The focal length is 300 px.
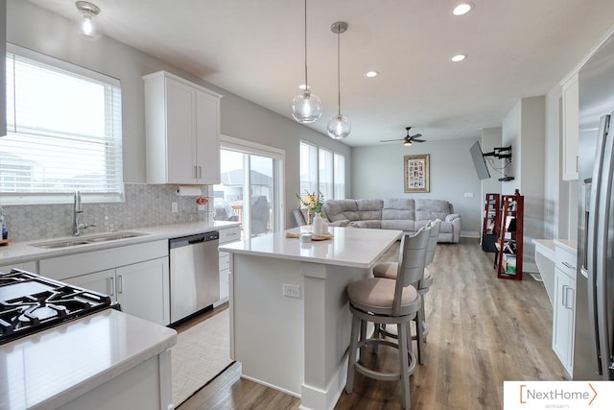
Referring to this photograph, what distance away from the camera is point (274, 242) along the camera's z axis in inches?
85.4

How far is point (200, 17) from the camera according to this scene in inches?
97.3

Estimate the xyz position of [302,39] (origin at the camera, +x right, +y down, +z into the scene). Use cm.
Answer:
(-4, -158, 282)

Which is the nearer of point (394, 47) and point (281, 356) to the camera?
point (281, 356)

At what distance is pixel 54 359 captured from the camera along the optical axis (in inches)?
25.5

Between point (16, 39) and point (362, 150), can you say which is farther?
point (362, 150)

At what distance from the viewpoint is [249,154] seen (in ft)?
15.3

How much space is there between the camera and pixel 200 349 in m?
2.45

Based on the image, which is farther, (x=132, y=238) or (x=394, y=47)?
(x=394, y=47)

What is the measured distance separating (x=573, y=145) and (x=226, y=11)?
10.5ft

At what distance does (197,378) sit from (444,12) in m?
3.38

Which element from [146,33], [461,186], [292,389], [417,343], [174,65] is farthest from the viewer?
[461,186]

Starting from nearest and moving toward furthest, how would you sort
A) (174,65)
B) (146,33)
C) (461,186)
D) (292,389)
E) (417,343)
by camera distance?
(292,389) → (417,343) → (146,33) → (174,65) → (461,186)

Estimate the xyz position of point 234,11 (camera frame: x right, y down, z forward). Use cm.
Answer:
(-59, -157, 239)

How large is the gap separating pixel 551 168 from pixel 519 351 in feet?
10.2

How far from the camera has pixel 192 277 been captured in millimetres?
2941

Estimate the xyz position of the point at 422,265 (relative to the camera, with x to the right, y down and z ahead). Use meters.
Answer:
(0.71, 0.37, 1.82)

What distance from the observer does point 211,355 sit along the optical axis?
92.9 inches

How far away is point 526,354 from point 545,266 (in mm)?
862

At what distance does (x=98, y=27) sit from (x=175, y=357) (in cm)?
287

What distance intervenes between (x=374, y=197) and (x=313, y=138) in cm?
351

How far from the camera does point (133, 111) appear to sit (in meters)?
2.98

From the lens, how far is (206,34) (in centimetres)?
272
